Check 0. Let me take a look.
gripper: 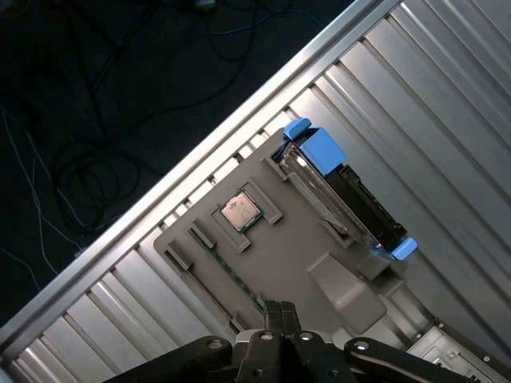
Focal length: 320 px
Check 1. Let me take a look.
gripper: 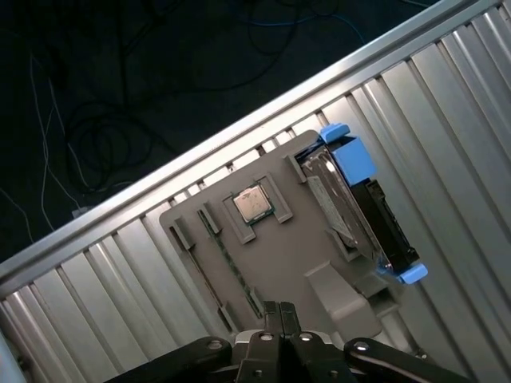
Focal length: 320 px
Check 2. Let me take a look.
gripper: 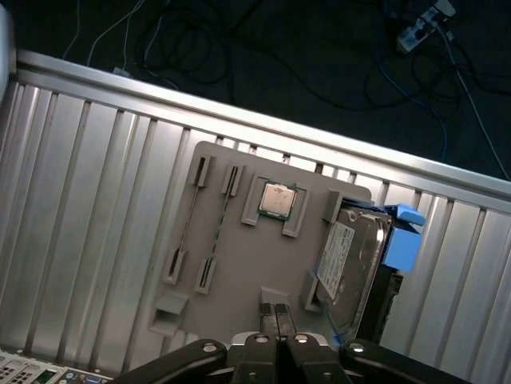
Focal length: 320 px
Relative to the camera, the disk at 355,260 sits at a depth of 9 inches.
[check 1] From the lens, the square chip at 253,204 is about 14 inches away.
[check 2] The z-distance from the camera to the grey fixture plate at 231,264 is 14 inches.
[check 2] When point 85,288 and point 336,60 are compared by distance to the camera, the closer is point 85,288.
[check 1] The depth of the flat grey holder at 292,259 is 14 inches.
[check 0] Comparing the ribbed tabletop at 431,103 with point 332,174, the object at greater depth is the ribbed tabletop at 431,103.
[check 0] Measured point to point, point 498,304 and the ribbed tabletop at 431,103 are 10 inches apart.
